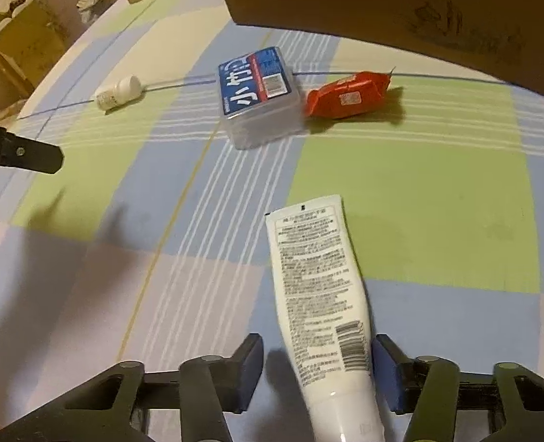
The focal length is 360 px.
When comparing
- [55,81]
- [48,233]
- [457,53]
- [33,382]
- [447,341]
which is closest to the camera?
[447,341]

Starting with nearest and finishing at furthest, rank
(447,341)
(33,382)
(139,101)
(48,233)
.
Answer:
(447,341) → (33,382) → (48,233) → (139,101)

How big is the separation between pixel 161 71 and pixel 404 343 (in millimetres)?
362

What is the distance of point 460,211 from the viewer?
0.614 feet

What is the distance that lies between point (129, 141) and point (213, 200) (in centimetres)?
13.1

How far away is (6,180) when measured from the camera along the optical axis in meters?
0.38

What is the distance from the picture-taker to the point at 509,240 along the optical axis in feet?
0.55

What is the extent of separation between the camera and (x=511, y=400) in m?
0.06

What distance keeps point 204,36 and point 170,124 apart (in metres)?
0.15

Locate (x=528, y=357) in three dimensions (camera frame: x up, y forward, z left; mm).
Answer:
(-63, 134, -120)

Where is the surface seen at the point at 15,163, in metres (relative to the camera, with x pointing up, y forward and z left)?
(0.039, 0.186, 0.159)

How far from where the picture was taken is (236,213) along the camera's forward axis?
0.760 ft

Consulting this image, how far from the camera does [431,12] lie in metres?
0.23

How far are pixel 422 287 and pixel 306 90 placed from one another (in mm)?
182

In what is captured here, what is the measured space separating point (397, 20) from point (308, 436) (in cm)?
29.7

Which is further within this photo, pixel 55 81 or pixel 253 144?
pixel 55 81

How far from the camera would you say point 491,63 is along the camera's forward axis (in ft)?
0.76

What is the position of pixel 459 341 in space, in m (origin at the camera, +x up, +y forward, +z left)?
(-0.056, 0.150, -0.087)

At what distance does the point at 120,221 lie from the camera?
0.855ft

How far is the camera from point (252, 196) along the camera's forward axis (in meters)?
0.24

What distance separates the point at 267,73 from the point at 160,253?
147 millimetres

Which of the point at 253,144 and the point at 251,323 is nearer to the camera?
the point at 251,323

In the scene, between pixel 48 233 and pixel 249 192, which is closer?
pixel 249 192
